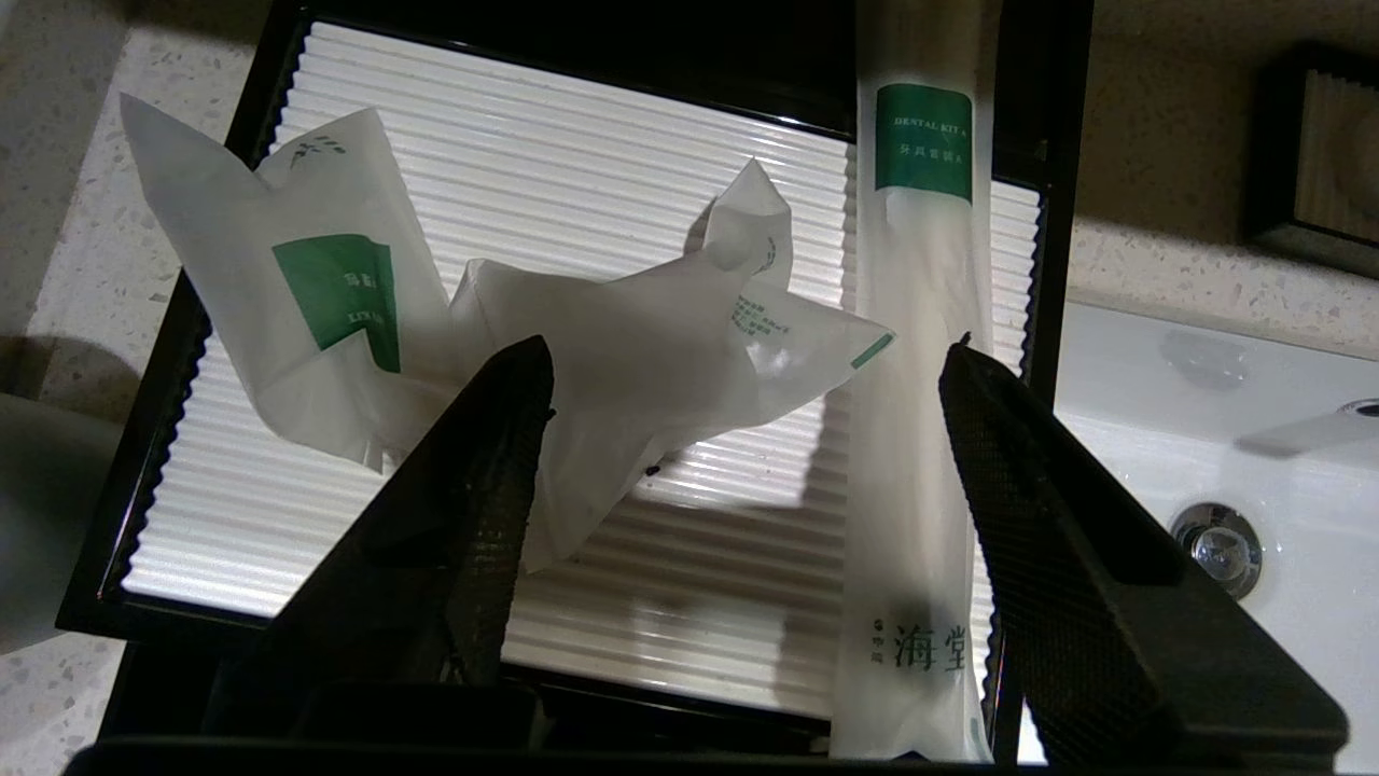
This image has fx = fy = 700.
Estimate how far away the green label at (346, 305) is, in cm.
13.4
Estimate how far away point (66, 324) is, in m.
0.222
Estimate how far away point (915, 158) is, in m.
0.173
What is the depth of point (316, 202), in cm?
13.6
